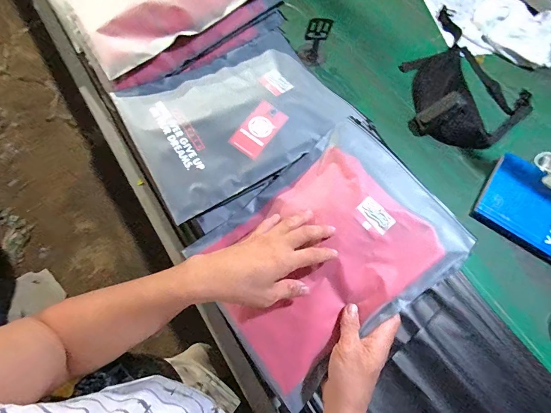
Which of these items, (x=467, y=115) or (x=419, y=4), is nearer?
(x=467, y=115)

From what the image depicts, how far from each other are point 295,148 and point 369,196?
131 millimetres

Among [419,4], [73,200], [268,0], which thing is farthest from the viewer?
[73,200]

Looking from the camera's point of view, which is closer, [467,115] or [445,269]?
[445,269]

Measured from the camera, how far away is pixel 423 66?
2.618 ft

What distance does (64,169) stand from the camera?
1750 millimetres

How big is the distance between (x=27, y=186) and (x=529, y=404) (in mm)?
2163

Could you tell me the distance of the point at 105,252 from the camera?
1.520 meters

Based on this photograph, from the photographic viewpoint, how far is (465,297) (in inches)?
23.14

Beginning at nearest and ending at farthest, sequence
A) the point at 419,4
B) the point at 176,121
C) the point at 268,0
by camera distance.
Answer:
the point at 176,121, the point at 268,0, the point at 419,4

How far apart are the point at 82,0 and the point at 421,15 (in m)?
0.859

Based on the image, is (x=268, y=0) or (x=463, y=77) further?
(x=463, y=77)

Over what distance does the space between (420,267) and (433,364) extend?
27.1 centimetres

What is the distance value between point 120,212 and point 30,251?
0.479 meters

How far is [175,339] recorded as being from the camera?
1.135 m

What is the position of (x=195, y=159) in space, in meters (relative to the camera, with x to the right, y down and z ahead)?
(-0.115, -0.068, 0.442)

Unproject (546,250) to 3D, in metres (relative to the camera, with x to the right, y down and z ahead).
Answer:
(0.545, 0.089, 0.617)

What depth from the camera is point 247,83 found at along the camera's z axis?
493 millimetres

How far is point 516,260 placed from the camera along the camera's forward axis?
0.622 m

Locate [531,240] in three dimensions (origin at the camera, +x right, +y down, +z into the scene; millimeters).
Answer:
(522, 70, 624)

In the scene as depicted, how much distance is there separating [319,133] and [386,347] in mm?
306

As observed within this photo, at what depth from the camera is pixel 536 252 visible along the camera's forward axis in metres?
0.624

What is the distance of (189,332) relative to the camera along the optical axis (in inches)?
44.74
